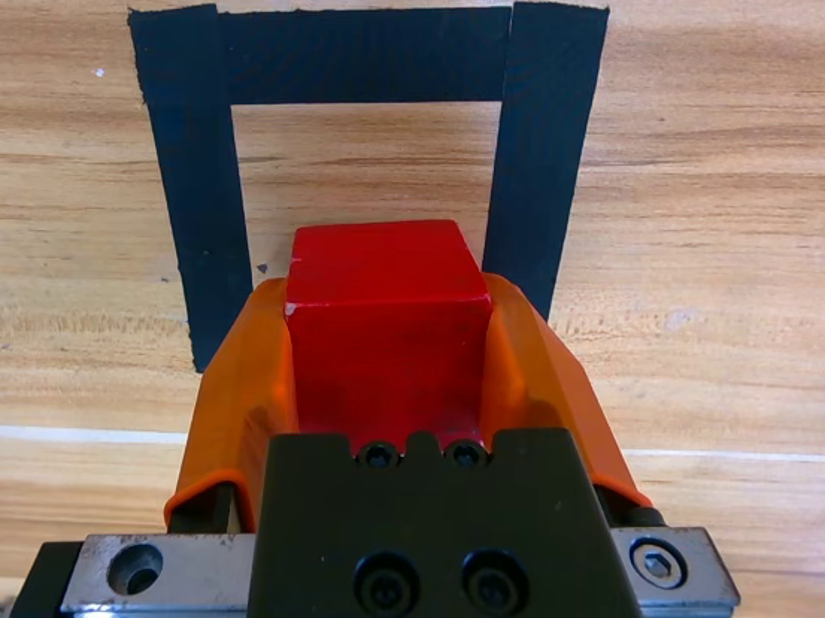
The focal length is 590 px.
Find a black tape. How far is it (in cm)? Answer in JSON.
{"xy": [554, 47], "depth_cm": 12.6}
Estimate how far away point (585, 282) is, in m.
0.155
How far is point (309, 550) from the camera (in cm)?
6.6
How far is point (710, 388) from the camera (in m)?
0.171
